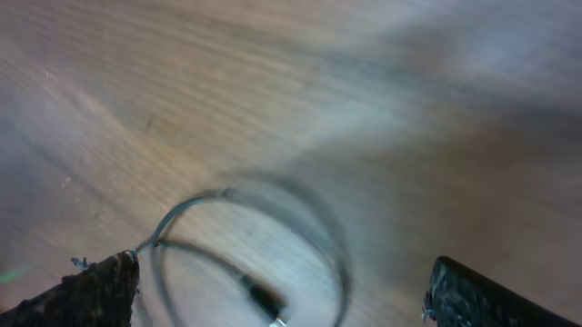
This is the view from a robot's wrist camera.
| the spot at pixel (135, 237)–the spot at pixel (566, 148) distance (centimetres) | 27.8 |
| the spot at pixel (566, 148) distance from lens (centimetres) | 11.4 |
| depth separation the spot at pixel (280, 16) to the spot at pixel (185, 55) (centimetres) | 3.0 |
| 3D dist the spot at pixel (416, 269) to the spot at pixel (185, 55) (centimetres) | 17.7 |
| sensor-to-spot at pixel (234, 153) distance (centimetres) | 18.1 |
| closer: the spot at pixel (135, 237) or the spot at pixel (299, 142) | spot at pixel (299, 142) |
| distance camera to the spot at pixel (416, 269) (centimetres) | 15.2 |
